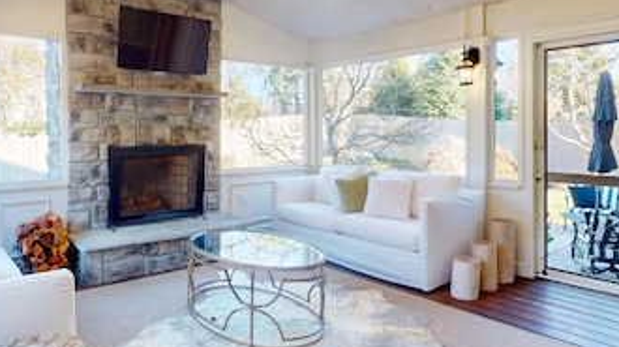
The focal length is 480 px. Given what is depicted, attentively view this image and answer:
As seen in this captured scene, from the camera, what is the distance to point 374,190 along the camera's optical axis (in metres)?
4.75

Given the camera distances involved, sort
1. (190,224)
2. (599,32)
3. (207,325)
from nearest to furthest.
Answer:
(207,325)
(599,32)
(190,224)

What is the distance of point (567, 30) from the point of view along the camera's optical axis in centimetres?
409

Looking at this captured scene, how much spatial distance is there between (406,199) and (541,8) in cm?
205

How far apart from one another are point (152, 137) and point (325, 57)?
2.44 meters

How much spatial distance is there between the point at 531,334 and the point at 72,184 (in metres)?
3.97

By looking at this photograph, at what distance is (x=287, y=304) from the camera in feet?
11.9

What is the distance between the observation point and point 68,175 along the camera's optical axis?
4360 mm

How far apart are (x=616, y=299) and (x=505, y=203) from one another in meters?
1.10

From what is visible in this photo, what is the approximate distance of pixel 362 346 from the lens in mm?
3021

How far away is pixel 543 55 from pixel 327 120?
266cm

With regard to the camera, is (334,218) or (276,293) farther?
(334,218)

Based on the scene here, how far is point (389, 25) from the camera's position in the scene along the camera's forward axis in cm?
528

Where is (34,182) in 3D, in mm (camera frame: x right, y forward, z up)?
(-2516, 4187, -78)

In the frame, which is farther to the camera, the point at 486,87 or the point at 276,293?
the point at 486,87

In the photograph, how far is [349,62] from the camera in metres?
5.77

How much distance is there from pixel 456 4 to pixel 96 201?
398cm

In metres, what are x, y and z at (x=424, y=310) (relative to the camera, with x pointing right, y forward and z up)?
(0.83, 3.64, -0.99)

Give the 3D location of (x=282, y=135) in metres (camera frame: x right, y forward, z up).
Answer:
(-0.38, 6.14, 0.50)

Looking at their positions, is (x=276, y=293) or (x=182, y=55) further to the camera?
(x=182, y=55)

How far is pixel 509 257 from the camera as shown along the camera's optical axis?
4319mm

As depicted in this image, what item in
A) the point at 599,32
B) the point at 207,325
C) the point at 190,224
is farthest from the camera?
the point at 190,224

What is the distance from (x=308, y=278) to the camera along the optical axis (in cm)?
407
